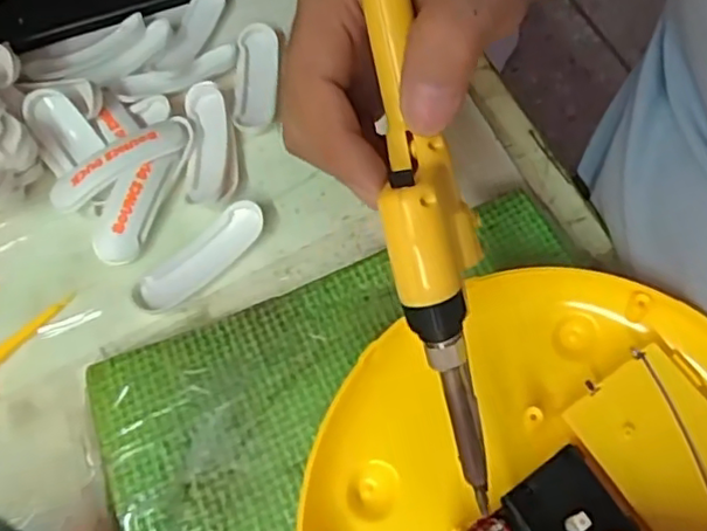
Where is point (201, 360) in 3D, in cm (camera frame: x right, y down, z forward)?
(-6.5, 3.8, 31.5)

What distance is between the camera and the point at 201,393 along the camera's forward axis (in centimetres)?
31.0

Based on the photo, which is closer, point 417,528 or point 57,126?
point 417,528

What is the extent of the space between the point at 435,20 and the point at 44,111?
243 millimetres

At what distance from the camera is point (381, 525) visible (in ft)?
0.908

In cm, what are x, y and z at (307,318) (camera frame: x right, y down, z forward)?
(-1.9, 2.1, 31.8)

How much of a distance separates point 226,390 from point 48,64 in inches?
8.94

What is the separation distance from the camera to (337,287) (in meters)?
0.321

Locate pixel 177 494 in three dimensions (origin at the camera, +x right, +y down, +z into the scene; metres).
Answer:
(-0.068, 0.087, 0.297)

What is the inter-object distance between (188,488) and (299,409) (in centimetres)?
5.1

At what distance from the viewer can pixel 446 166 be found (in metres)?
0.221

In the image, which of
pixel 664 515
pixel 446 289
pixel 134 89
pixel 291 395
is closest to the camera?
pixel 446 289

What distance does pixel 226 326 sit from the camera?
320mm

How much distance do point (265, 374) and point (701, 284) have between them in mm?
187

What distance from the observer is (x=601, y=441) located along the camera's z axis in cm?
25.7

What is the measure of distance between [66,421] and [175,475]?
6.5cm

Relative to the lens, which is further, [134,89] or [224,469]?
[134,89]

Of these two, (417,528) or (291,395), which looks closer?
(417,528)

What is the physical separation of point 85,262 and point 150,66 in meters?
0.118

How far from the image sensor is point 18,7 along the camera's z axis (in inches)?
16.41

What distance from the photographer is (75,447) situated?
0.325m

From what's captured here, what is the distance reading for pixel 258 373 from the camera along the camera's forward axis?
1.021ft

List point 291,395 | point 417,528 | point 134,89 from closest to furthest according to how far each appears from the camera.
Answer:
point 417,528 < point 291,395 < point 134,89
